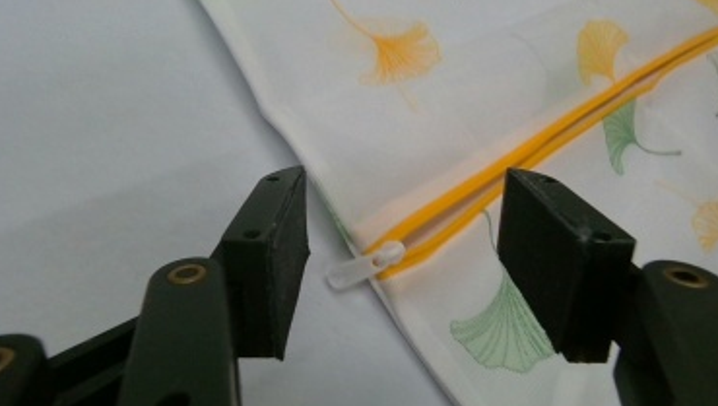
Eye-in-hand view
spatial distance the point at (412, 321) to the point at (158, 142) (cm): 11.3
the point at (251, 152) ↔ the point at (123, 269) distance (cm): 6.0
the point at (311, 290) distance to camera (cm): 14.9
